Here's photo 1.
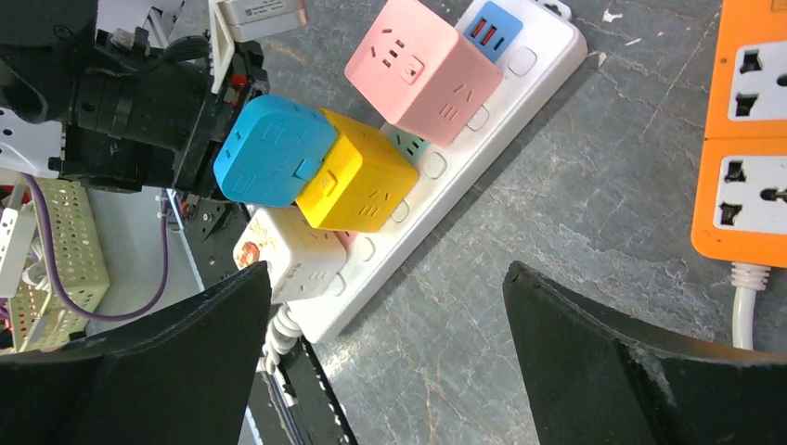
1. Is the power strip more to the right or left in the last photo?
Right
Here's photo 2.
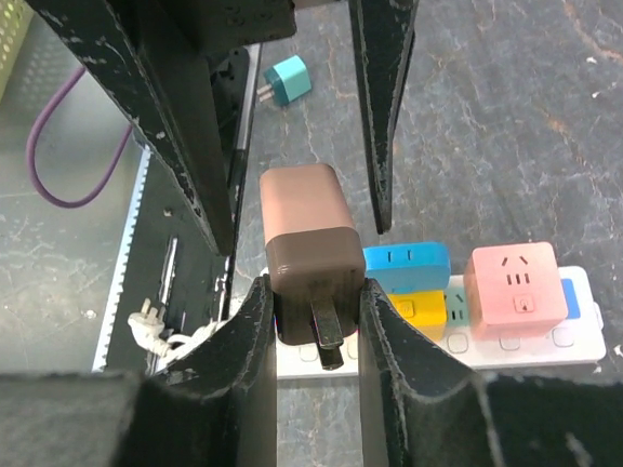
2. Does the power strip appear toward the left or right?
Right
